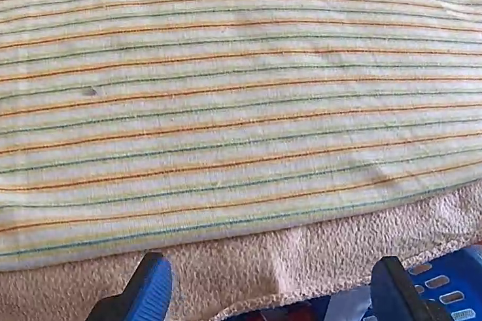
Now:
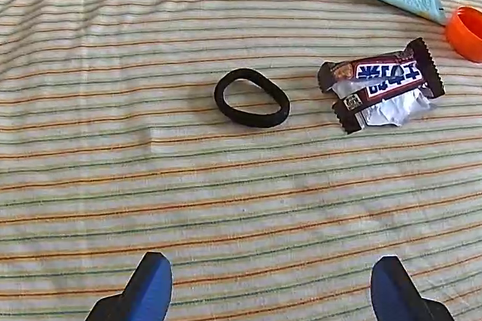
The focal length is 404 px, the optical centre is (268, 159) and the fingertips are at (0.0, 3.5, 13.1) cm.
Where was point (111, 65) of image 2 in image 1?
out of view
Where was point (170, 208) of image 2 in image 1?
[111, 33]
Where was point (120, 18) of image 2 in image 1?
out of view
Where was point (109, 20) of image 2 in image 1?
out of view
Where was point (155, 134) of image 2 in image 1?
out of view
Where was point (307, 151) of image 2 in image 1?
out of view
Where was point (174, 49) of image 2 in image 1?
out of view
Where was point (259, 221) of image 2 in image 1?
[199, 47]
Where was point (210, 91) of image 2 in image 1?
out of view
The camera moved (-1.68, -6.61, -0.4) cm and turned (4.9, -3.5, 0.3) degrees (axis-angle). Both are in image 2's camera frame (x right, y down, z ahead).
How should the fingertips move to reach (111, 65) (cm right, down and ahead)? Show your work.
In image 1: out of view, so can't triangulate
Depth by eye ≈ 22.1 cm
Right of the camera ≈ -9.2 cm
Down from the camera ≈ -5.5 cm
From the fingertips = (right, down, depth) − fingertips = (-9.2, -5.5, 22.1) − (0.0, 3.5, 13.1) = (-9.2, -9.0, 9.0) cm
Between the fingers? no
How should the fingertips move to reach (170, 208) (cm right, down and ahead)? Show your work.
In image 1: (111, 33)
Lens distortion: too large to triangulate
Depth by eye ≈ 18.5 cm
Right of the camera = (x − centre x) × depth / focal length = (170 − 268) × 18.5 / 404 = -4.5 cm
Down from the camera = (y − centre y) × depth / focal length = (208 − 159) × 18.5 / 404 = 2.2 cm
From the fingertips = (right, down, depth) − fingertips = (-4.5, 2.2, 18.5) − (0.0, 3.5, 13.1) = (-4.5, -1.3, 5.4) cm
Between the fingers? no
